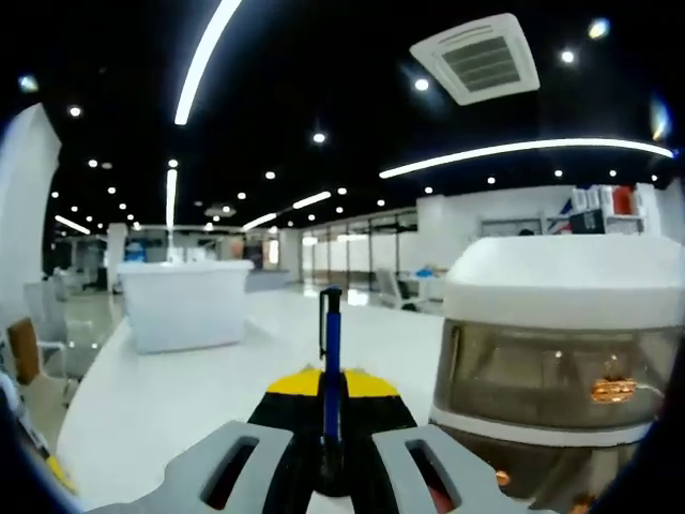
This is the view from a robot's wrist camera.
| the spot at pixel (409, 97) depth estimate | 194cm. |
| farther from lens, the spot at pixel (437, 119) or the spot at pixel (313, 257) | The spot at pixel (313, 257). |
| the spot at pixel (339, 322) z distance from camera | 11cm. |
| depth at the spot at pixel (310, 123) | 253cm. |
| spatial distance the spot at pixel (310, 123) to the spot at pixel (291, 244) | 342cm. |
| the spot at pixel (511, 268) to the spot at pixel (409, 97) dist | 273cm. |
